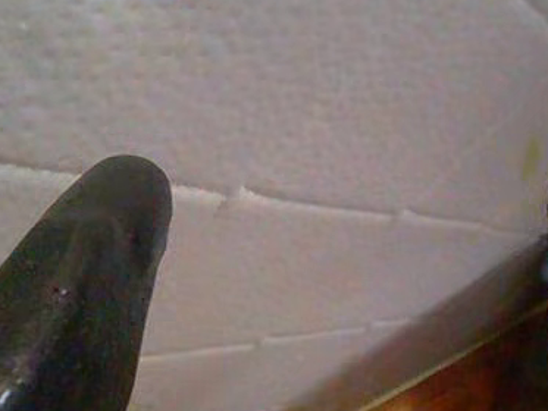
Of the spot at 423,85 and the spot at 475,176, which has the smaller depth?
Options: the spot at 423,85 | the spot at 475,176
the spot at 423,85

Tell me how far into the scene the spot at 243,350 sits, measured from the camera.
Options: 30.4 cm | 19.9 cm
30.4 cm

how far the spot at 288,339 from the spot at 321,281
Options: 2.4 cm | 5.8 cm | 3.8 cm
5.8 cm

